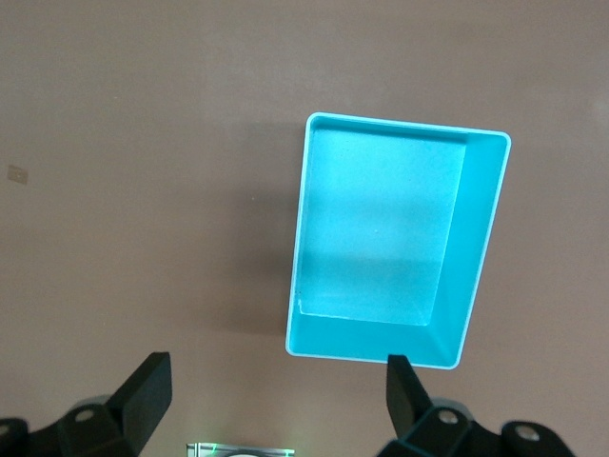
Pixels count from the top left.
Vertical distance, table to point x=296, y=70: 0 mm
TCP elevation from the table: 400 mm
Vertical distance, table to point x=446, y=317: 50 mm
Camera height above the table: 543 mm
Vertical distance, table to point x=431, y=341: 45 mm
